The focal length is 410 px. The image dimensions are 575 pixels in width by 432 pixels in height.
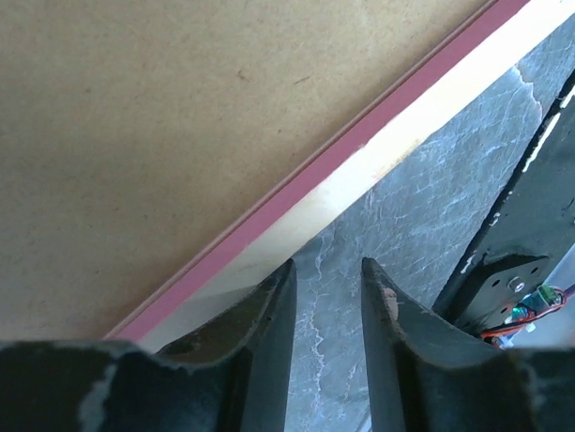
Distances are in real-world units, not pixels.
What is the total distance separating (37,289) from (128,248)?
24mm

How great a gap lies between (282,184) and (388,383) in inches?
2.51

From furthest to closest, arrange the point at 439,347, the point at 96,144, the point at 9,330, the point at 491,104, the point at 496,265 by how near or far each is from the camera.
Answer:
the point at 496,265 > the point at 491,104 > the point at 9,330 > the point at 96,144 > the point at 439,347

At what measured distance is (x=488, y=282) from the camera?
0.232 metres

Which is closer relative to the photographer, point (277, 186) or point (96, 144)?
point (96, 144)

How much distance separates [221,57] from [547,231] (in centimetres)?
22.9

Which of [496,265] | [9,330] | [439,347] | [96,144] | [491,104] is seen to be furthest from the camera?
[496,265]

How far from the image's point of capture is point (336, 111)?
11.3cm

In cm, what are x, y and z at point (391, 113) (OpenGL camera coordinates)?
(3.0, 3.0, -11.6)

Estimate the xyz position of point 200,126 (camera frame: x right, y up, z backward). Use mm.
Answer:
(-20, 21, -98)

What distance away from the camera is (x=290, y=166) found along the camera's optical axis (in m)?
0.119

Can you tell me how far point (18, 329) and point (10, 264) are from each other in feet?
0.083

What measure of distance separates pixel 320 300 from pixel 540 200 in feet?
0.440

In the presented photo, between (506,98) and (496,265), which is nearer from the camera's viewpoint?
(506,98)

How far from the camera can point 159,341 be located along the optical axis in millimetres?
131

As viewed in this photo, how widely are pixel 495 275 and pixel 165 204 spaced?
0.203 meters

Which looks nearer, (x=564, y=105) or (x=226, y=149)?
(x=226, y=149)

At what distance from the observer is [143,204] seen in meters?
0.104

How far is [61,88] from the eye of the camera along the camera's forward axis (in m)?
0.081

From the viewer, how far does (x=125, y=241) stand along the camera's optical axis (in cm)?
11.0

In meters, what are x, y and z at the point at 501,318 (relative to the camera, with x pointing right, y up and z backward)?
(0.157, -0.075, -0.281)

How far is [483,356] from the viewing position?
58mm

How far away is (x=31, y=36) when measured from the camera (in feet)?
0.244
